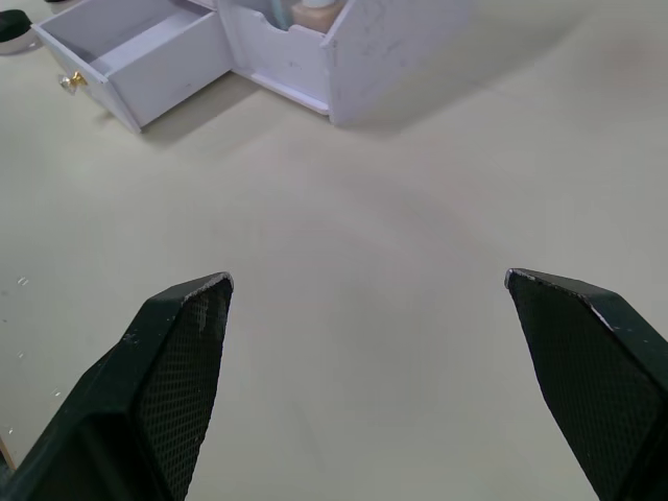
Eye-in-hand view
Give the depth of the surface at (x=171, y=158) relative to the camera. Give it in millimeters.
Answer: 330 mm
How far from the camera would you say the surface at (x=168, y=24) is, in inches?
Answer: 16.8 in
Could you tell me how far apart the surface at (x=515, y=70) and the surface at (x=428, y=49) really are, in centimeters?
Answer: 7.6 cm
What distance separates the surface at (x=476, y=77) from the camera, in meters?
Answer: 0.348 m
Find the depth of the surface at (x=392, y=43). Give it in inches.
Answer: 12.5 in
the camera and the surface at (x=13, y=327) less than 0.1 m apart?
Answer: nope
